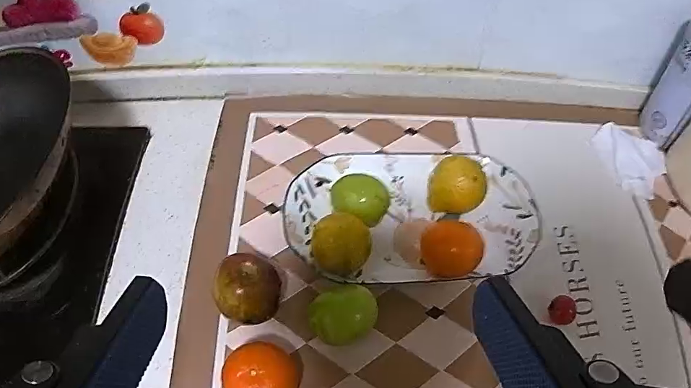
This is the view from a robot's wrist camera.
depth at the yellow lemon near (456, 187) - 43.0cm
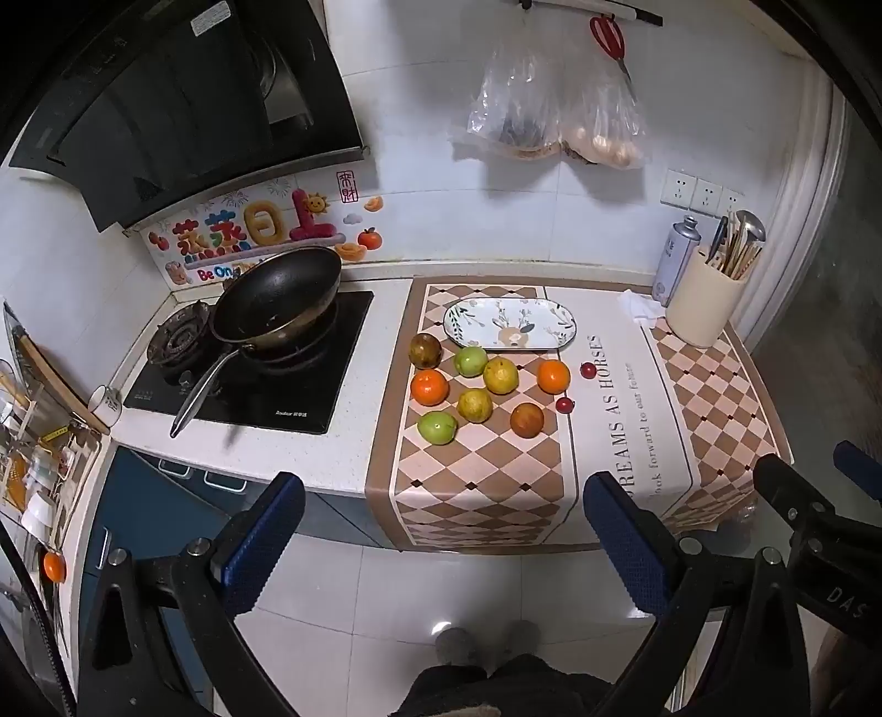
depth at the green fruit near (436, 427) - 51.8cm
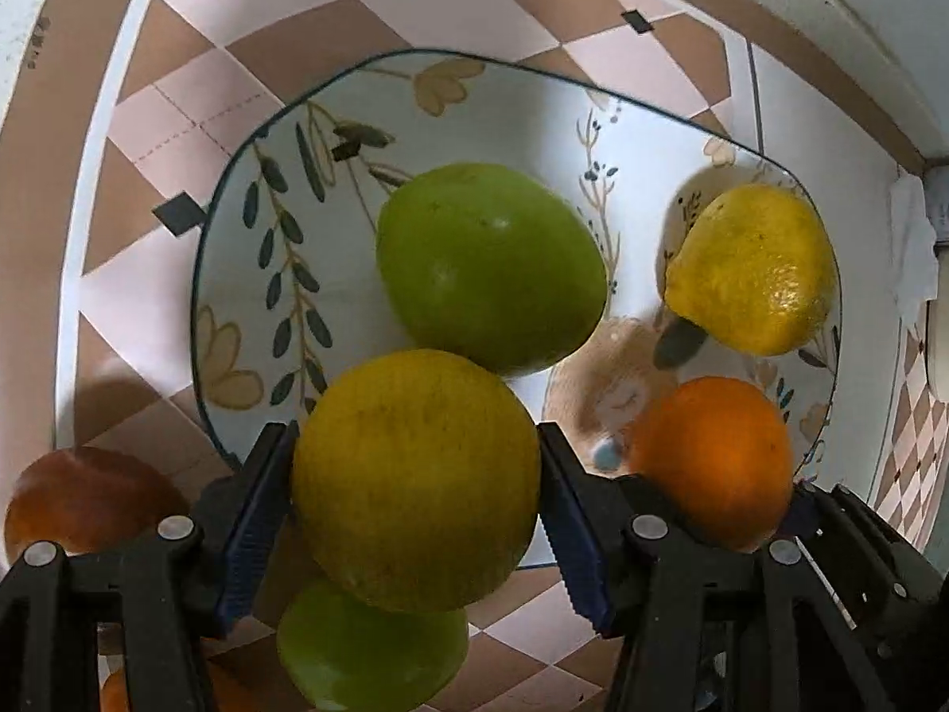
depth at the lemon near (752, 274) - 12.7cm
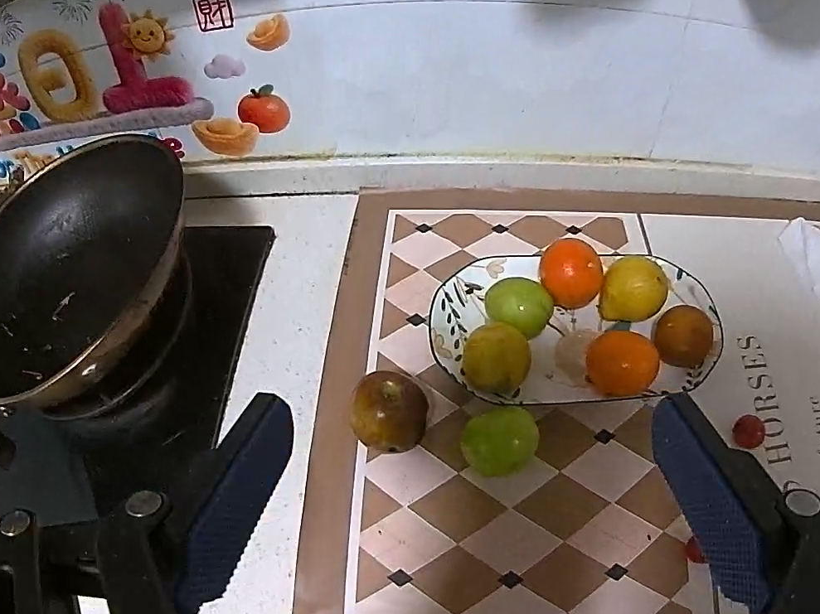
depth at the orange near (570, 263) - 44.1cm
